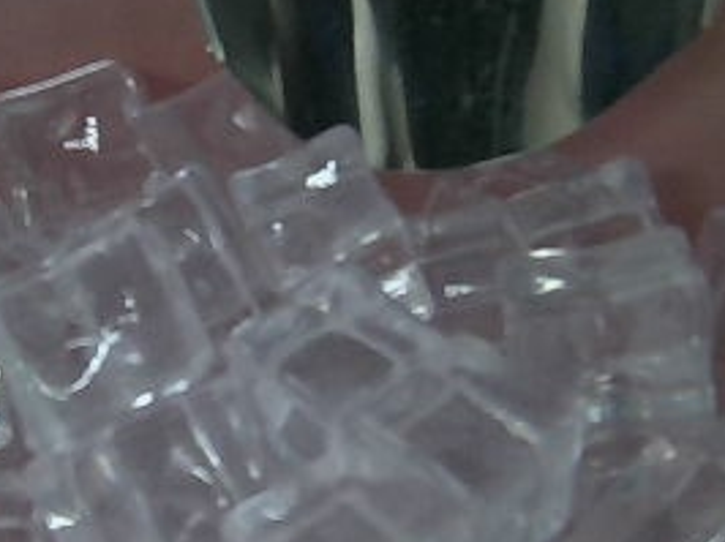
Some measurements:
Work out how far the spot at pixel (704, 113) is from the camera's viewpoint. Answer in metres. Digits only. 0.223
For the log: distance between the spot at pixel (77, 167) and the spot at pixel (704, 113)? Answer in metres. Digits only. 0.107
Distance of the spot at pixel (148, 88) from the lens? Answer in metres. Digits only. 0.240
In this picture, how far from the camera is the spot at pixel (77, 167)? Answer in metres. Digits only. 0.224
Out of the spot at pixel (181, 44) and the spot at pixel (423, 85), which one is the farther away? spot at pixel (181, 44)
How far does the spot at pixel (96, 110) lie from the point of view of this shot? Answer in metres. Digits only. 0.229
